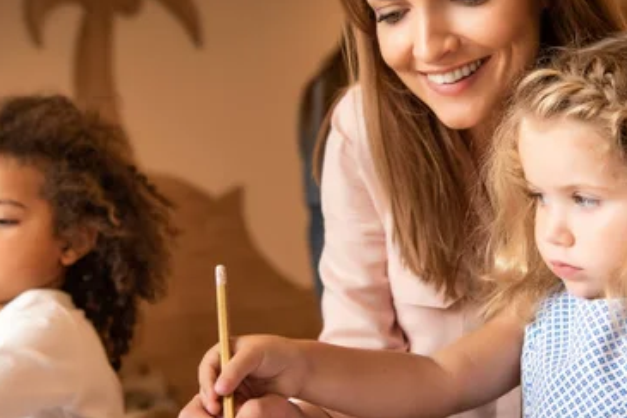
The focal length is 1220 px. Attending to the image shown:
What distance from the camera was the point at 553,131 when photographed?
1.10 meters

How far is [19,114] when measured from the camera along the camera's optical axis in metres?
1.94

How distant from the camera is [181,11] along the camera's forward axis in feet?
14.4

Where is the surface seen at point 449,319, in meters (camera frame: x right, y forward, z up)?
(0.16, 1.45, -0.13)

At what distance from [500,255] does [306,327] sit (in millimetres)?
3383

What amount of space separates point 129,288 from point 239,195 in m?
2.51

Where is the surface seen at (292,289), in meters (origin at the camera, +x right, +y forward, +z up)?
(-0.08, 4.57, -0.30)

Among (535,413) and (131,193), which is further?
(131,193)

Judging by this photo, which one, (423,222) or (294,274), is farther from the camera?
(294,274)

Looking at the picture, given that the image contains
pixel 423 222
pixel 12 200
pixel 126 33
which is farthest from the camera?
pixel 126 33

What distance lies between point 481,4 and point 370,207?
346 millimetres

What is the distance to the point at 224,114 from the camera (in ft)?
14.5

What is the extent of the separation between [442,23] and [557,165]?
0.25 m

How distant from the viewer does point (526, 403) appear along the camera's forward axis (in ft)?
3.91

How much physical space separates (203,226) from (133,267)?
2405 millimetres

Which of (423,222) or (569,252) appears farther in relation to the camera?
(423,222)

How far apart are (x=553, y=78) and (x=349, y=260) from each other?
0.43 m

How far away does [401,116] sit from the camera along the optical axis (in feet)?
4.67

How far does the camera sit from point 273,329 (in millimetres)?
4520

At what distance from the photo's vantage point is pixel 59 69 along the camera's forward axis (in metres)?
4.09

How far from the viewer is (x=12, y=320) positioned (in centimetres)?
168

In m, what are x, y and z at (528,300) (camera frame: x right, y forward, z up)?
(0.22, 1.22, -0.09)

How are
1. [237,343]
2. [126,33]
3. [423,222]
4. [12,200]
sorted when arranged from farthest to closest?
[126,33] > [12,200] > [423,222] > [237,343]
